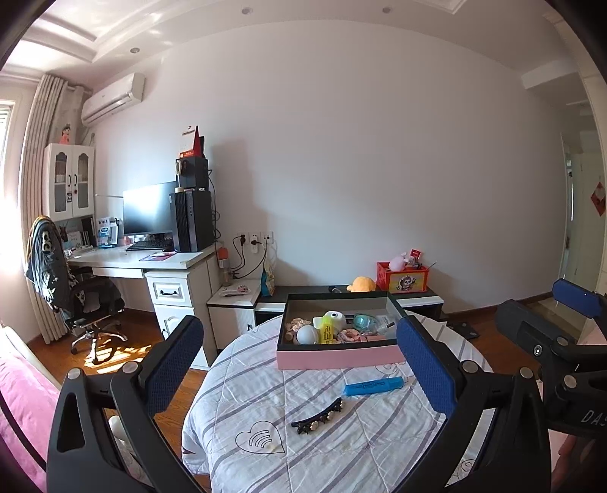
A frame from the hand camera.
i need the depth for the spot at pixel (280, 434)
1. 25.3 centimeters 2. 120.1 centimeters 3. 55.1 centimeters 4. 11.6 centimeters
1
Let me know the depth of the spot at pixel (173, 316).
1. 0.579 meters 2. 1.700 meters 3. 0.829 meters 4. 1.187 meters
4
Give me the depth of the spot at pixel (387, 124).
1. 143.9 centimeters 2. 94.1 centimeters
1
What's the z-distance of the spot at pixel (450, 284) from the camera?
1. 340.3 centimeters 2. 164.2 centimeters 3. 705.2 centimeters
2
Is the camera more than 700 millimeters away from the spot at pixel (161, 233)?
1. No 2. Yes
2
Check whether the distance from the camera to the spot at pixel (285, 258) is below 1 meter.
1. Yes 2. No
2
